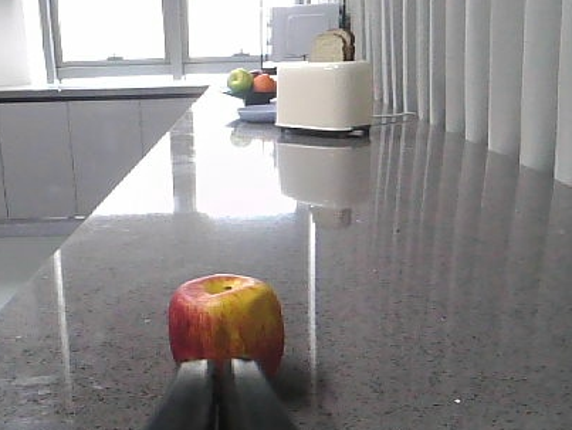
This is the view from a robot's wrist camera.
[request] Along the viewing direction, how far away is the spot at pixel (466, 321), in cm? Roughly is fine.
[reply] Somewhere near 55 cm.
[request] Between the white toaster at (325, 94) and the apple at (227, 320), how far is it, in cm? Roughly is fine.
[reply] They're about 126 cm apart.
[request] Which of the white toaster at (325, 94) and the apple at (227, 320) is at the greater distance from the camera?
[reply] The white toaster, it's more distant.
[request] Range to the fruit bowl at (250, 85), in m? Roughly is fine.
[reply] Approximately 2.42 m.
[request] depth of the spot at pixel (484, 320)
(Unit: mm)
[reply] Its depth is about 558 mm.
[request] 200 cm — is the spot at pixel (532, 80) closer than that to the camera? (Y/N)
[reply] Y
